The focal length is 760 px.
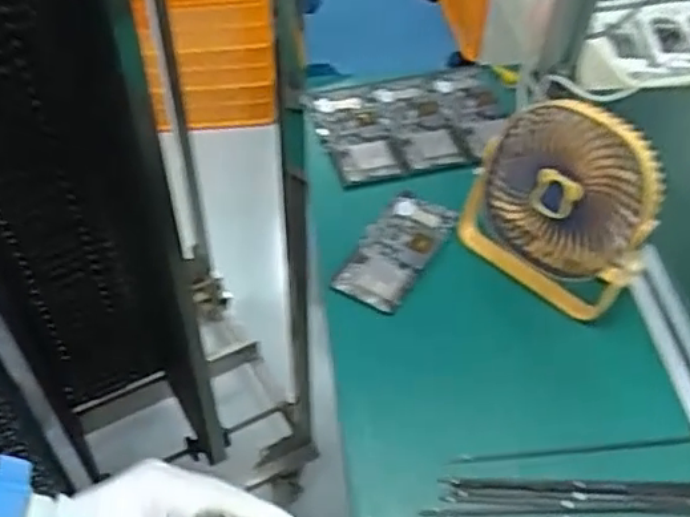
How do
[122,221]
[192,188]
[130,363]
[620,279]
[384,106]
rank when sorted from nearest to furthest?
[620,279] < [384,106] < [122,221] < [130,363] < [192,188]

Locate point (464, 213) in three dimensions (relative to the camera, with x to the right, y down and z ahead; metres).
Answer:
(0.119, -0.044, 0.782)

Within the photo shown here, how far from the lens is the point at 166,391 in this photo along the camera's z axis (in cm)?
134.3

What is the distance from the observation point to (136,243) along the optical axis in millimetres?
1045

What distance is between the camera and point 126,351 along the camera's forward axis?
1.187 metres

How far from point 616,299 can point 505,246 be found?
114mm

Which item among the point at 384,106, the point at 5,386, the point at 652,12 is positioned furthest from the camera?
the point at 652,12

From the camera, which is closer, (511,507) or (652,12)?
(511,507)

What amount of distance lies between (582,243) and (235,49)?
1235 millimetres

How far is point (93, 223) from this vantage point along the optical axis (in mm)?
998

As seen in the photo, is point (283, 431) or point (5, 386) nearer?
point (5, 386)

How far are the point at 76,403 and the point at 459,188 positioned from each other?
0.750m

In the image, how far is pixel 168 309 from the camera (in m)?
1.152

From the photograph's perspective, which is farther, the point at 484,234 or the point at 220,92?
the point at 220,92

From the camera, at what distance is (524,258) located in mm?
761

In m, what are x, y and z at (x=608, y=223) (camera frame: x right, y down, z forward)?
(0.240, -0.030, 0.723)

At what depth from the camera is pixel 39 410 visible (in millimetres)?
877

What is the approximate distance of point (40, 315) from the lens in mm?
1037

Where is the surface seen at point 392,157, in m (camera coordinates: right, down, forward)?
(0.053, -0.113, 0.880)

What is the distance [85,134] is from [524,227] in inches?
20.15

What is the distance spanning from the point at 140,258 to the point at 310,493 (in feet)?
1.817

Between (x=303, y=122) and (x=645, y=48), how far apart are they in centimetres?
100.9

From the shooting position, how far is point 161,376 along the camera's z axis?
129.2 cm
